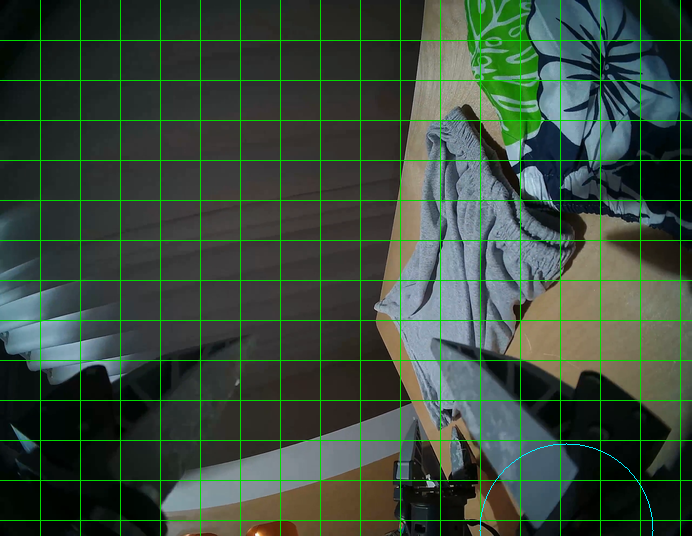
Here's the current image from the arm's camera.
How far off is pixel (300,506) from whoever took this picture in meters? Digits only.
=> 1.179
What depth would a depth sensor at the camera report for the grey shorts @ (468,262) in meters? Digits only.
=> 0.225
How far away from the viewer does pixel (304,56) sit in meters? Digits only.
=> 0.648
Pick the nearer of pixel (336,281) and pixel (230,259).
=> pixel (230,259)
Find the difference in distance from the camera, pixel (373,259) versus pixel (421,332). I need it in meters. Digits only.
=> 0.902
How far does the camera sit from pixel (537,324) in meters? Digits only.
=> 0.215
